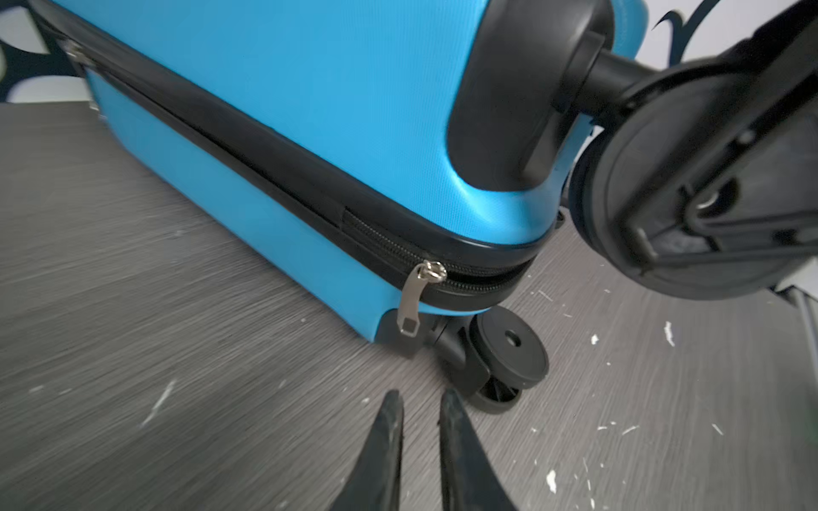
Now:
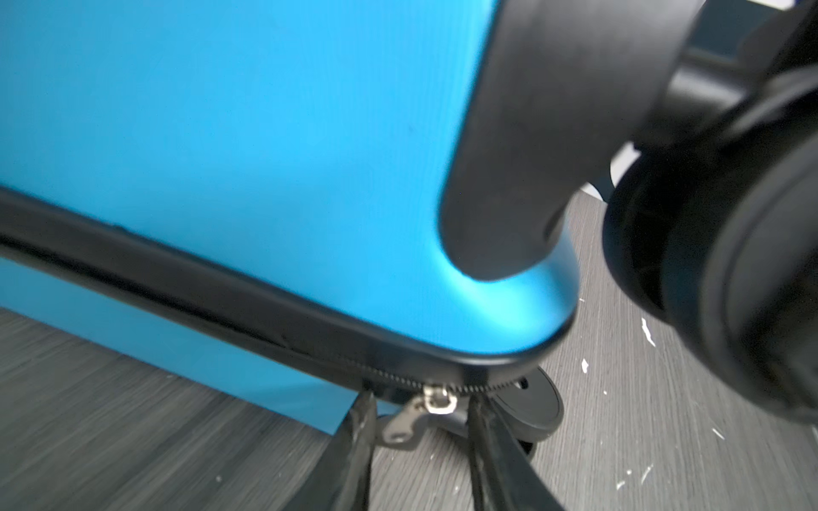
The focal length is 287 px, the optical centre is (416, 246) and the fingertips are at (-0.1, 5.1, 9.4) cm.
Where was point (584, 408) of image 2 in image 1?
[585, 367]
